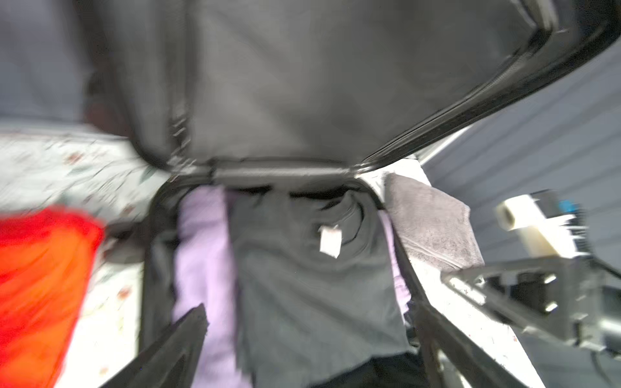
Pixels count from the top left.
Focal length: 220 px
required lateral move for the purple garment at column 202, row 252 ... left
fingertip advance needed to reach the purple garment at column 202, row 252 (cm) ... 13.0
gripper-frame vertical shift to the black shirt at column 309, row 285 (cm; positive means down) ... 13.4
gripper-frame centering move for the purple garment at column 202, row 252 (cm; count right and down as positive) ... (-11.8, 7.5)
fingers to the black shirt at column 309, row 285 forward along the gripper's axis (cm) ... 13.7
